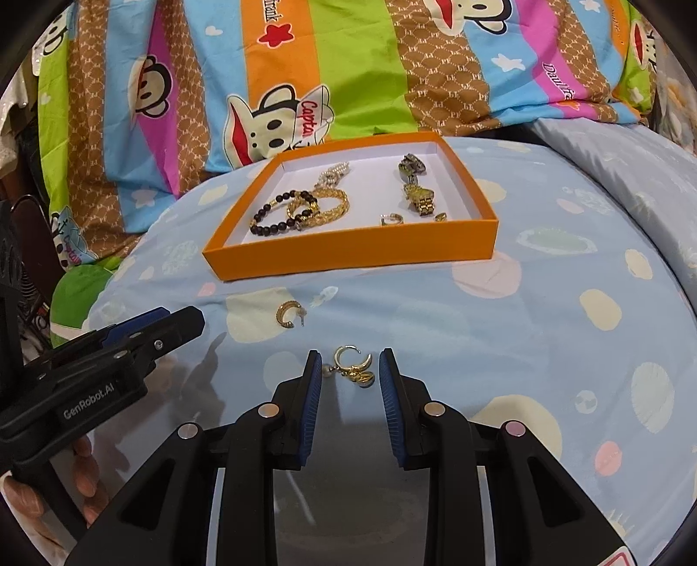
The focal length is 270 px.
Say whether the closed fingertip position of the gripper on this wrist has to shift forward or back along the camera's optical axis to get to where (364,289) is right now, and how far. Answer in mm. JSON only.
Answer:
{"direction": "forward", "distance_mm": 35}

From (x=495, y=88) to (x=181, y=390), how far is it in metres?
0.55

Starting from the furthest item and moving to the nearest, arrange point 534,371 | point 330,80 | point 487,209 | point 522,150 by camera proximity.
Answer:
point 330,80
point 522,150
point 487,209
point 534,371

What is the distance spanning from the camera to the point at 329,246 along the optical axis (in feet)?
0.55

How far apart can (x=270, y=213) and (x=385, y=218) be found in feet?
0.40

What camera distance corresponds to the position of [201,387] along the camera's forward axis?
0.14 m

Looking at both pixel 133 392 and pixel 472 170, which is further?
pixel 472 170

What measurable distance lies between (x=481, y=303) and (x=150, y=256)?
36.1cm

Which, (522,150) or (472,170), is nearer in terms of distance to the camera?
(472,170)

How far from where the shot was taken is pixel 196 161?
1.388ft

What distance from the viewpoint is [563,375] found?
3.95 inches

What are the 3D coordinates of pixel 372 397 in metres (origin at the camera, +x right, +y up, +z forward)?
(0.010, -0.049, 0.121)

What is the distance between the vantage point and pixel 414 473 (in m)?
0.09

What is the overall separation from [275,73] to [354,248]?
0.43 meters

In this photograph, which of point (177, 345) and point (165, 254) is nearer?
point (177, 345)

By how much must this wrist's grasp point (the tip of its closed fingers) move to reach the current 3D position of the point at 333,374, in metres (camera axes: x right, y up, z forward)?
(-0.010, -0.005, 0.003)

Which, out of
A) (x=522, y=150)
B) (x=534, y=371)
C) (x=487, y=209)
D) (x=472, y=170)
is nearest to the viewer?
(x=534, y=371)

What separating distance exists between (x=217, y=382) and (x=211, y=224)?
0.21 m

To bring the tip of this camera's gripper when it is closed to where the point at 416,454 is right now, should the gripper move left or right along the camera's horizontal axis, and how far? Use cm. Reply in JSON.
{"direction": "right", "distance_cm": 1.7}

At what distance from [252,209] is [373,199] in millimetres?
121

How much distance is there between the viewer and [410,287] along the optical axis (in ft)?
0.52

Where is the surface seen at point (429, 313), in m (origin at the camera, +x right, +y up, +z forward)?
(0.044, -0.011, 0.144)

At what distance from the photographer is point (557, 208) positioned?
0.603 ft

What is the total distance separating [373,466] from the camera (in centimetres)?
9.8

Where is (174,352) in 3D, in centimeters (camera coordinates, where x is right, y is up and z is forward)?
(-13.0, -4.3, 16.5)

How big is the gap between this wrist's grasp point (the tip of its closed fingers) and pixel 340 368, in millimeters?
7

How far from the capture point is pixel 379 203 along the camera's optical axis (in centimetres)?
23.2
